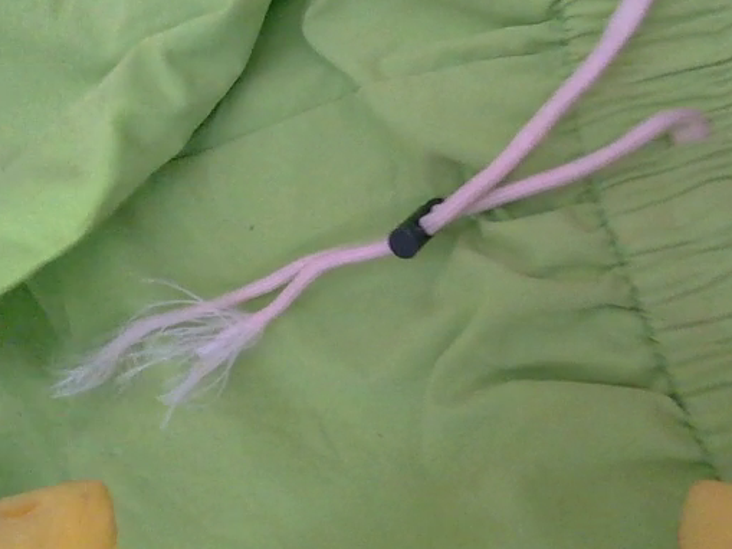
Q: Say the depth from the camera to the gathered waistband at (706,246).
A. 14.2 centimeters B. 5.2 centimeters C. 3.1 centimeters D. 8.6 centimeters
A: A
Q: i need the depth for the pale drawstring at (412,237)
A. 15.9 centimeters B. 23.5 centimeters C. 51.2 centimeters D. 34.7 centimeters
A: A
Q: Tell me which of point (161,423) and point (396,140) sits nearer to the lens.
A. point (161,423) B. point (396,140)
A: B
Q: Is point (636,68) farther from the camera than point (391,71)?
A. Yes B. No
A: B
